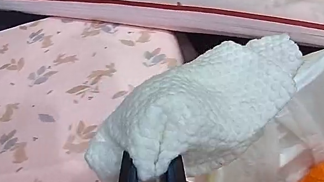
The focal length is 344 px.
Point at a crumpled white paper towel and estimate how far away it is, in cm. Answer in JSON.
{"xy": [206, 104], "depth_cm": 12.9}
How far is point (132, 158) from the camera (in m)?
0.12
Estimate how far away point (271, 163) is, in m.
0.32
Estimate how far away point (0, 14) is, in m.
0.48
